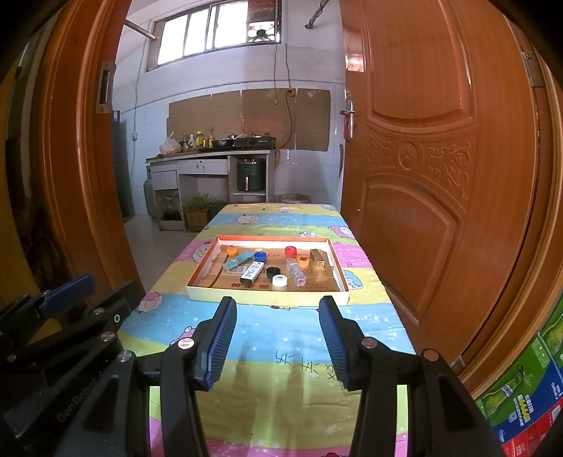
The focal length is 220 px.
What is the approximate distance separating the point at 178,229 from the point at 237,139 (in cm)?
105.9

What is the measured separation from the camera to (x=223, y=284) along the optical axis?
41.3 cm

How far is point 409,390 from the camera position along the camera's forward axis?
62mm

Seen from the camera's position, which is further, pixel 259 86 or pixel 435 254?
pixel 259 86

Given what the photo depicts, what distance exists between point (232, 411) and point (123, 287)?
7.88 inches

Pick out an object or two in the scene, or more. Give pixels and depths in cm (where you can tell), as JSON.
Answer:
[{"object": "counter", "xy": [208, 155], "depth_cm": 159.5}, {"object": "gas cylinder", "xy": [150, 197]}]

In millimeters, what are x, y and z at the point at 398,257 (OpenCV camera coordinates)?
(421, 44, 682)

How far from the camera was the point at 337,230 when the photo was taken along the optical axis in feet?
2.289

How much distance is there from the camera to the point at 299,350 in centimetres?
29.1

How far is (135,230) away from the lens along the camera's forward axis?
2.059 m

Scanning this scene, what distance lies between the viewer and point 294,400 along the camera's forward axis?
0.218 metres

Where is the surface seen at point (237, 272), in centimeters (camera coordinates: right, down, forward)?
(-9.2, 5.9, 46.9)

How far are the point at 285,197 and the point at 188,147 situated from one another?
1.067 meters

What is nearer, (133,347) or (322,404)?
(322,404)

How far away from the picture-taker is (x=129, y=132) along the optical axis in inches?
79.85

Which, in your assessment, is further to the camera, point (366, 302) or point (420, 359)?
point (366, 302)

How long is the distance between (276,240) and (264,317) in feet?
0.843

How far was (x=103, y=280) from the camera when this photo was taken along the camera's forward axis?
281 millimetres
